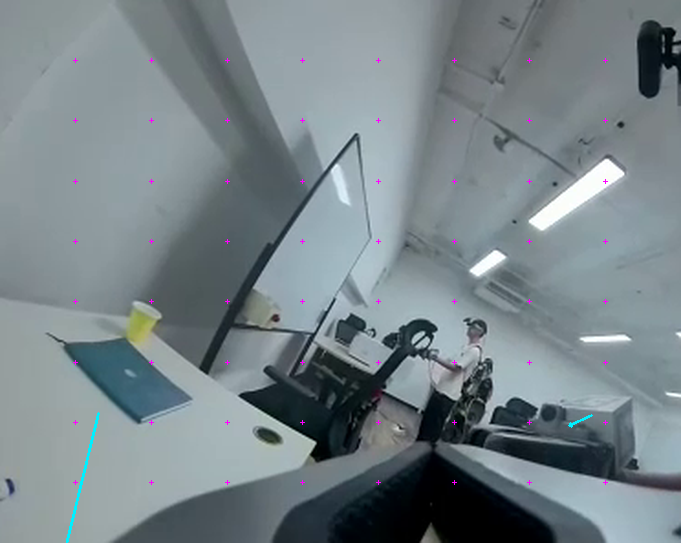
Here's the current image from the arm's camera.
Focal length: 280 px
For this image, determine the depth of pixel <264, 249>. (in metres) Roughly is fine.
1.0m.
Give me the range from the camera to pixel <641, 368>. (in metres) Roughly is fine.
3.2m.
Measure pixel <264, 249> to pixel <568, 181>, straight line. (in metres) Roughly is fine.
2.8m.
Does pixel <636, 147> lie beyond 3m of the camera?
No.
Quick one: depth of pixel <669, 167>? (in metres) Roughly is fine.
1.2m.
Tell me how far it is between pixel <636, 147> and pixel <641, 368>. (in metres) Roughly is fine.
5.1m.
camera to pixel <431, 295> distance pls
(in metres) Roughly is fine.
4.8m.
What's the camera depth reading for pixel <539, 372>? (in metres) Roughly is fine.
3.8m.
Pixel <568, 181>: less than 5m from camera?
Yes.
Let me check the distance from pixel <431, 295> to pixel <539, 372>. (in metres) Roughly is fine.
2.5m.
